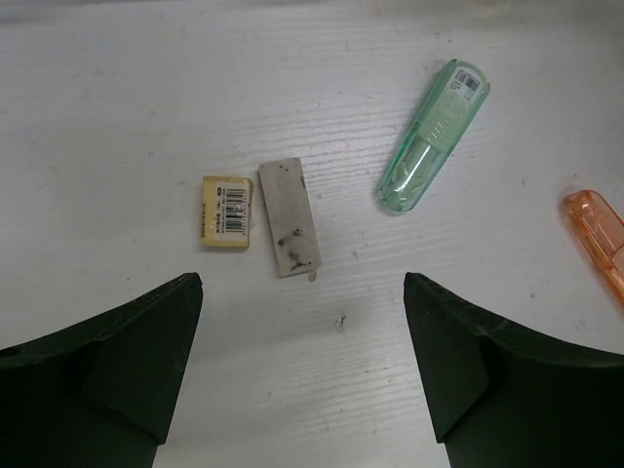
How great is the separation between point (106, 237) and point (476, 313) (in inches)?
6.41

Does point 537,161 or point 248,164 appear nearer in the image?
point 248,164

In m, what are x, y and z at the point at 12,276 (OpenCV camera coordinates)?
(-0.138, 0.017, 0.172)

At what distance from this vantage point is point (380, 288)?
0.198m

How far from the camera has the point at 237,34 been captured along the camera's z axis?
190 mm

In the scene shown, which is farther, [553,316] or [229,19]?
[553,316]

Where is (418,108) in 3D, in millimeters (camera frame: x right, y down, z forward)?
(56, -70, 203)

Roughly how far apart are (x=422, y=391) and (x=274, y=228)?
115 millimetres

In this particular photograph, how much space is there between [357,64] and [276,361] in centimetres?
15.7

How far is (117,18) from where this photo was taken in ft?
0.597

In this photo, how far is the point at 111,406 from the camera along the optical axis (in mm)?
86

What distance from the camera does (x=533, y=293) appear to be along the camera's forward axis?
0.210m

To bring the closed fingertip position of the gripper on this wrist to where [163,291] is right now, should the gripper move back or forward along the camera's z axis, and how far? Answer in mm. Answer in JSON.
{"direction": "back", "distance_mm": 28}

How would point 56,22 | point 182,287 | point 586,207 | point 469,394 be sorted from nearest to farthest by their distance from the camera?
1. point 469,394
2. point 182,287
3. point 56,22
4. point 586,207

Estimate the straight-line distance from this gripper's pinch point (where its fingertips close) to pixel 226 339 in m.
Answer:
0.061

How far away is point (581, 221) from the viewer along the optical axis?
207 mm

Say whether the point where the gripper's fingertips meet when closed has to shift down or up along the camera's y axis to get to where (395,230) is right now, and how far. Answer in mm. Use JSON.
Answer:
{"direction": "up", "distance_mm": 21}

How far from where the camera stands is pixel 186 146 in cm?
18.5

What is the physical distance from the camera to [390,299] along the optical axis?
198 millimetres

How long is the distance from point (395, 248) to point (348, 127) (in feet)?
0.220

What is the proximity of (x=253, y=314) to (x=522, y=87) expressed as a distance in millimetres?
192

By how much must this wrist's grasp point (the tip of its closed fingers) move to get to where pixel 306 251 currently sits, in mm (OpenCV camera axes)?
(2, -11, 32)

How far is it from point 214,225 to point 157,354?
75 millimetres

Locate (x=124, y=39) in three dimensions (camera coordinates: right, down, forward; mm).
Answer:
(-92, -97, 182)

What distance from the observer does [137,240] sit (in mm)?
181

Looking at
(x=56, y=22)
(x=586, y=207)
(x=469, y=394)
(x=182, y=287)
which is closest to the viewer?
(x=469, y=394)

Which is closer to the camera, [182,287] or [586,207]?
[182,287]
